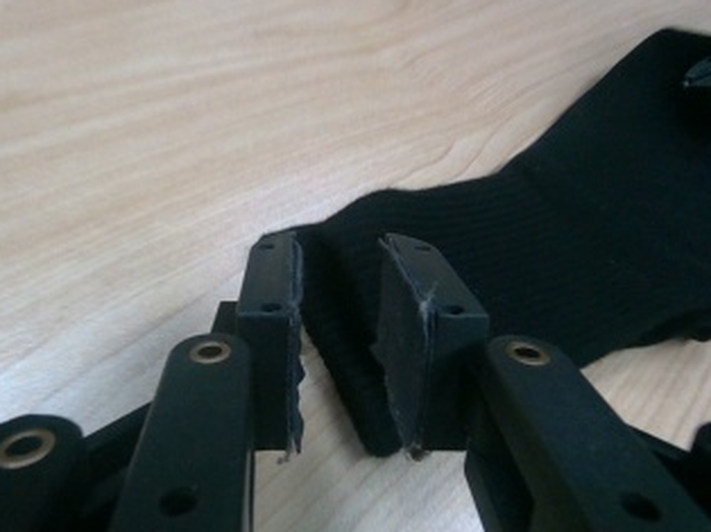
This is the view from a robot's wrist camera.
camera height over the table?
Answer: Approximately 128 mm
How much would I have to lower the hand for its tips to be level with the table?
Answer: Approximately 33 mm
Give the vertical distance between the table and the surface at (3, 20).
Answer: Approximately 0 mm
